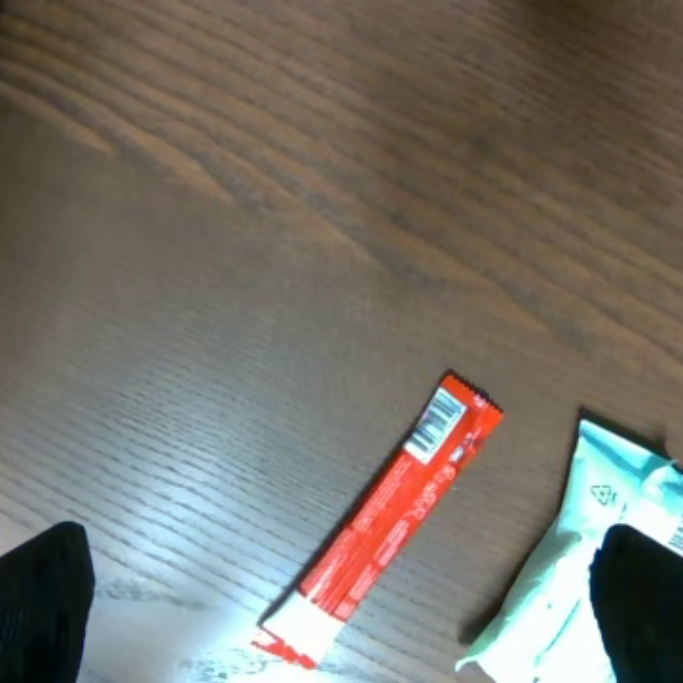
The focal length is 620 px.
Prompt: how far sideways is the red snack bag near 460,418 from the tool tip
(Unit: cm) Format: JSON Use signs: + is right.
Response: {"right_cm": 5.7}

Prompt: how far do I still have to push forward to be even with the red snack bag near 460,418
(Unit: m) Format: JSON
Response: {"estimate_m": 0.169}

